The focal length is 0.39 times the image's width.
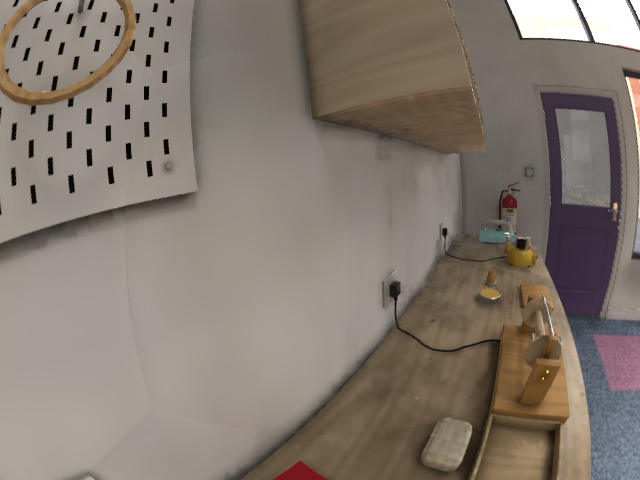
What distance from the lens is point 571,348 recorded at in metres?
0.368

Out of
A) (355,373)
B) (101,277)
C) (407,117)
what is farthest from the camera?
(355,373)

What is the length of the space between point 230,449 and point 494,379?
1.805 ft

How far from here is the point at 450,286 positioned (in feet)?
2.886

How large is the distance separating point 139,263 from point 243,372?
0.687 feet

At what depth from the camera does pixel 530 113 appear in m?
1.337

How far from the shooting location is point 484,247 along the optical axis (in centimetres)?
124.2

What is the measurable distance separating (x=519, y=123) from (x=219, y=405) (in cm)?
245.4

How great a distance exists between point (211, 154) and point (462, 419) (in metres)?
0.602

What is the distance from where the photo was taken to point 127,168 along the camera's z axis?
17.3cm

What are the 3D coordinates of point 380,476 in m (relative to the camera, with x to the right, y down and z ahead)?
(0.098, 0.381, 0.262)

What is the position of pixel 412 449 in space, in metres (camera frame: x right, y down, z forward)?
(0.161, 0.364, 0.302)

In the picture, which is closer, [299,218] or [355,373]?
[299,218]

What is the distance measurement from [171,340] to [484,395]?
573mm

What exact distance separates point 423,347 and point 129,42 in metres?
0.763

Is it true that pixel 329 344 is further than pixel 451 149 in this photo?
No

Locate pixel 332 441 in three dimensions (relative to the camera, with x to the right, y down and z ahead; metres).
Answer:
(0.023, 0.369, 0.350)

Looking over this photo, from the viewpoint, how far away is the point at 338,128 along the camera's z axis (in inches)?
17.68

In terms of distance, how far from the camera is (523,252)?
890 mm

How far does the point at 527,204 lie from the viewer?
1575mm

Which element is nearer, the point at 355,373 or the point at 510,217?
the point at 355,373

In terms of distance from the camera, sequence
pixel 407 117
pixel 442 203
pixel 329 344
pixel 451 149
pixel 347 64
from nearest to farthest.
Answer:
pixel 347 64
pixel 407 117
pixel 329 344
pixel 451 149
pixel 442 203

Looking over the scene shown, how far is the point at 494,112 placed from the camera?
154.5 cm
